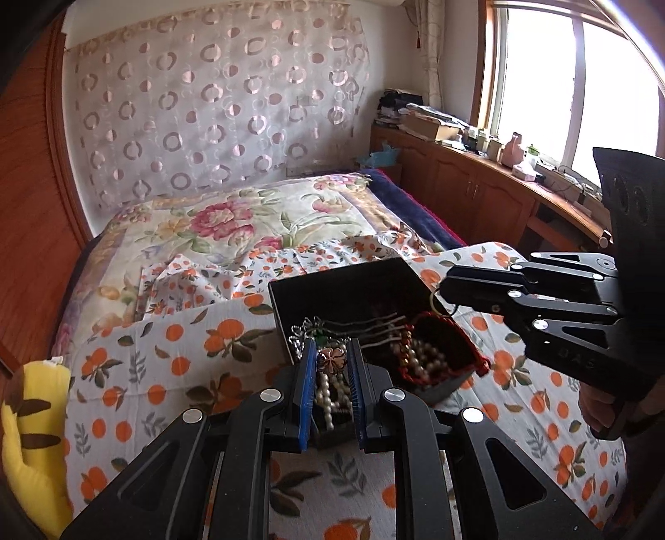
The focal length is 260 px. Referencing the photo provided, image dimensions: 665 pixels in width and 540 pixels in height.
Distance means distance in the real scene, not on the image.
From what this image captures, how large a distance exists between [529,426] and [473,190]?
1.44 m

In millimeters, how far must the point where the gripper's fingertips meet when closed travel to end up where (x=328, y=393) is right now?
62

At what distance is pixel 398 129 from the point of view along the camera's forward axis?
1712 mm

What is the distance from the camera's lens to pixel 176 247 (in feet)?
2.60

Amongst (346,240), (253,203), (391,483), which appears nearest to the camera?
(391,483)

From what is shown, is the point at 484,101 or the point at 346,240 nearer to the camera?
the point at 346,240

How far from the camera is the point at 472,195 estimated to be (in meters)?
1.28

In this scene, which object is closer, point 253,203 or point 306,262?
point 306,262

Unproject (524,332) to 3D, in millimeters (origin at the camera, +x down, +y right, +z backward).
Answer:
(24, 94, -98)

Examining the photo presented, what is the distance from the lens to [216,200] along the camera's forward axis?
3.525ft

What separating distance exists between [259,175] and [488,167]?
163.0 centimetres

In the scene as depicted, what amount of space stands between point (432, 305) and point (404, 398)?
5.58 inches

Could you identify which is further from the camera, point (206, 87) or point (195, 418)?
point (206, 87)

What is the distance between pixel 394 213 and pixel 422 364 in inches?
38.20

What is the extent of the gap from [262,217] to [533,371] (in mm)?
965

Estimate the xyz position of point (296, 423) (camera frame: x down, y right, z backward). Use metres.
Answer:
(0.044, -0.011, -0.071)

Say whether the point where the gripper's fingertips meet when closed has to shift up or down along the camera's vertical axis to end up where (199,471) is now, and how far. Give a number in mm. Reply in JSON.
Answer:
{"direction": "down", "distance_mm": 17}

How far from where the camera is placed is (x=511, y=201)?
1048 millimetres

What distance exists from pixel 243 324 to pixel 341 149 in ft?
6.71

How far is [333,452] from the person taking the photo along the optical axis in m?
0.16

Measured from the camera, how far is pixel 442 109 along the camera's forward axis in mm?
1590

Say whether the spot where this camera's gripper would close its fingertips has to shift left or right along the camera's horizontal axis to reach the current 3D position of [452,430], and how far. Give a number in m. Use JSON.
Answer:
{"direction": "right", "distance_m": 0.038}

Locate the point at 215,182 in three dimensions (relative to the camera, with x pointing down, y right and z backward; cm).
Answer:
(-77.6, -89.9, -171.7)

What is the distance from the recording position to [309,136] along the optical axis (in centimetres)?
177.8

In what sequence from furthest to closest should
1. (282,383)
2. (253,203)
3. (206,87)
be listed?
(206,87) → (253,203) → (282,383)

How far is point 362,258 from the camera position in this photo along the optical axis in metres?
0.78

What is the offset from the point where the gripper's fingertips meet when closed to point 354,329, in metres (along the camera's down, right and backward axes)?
(0.005, 0.019, -0.088)
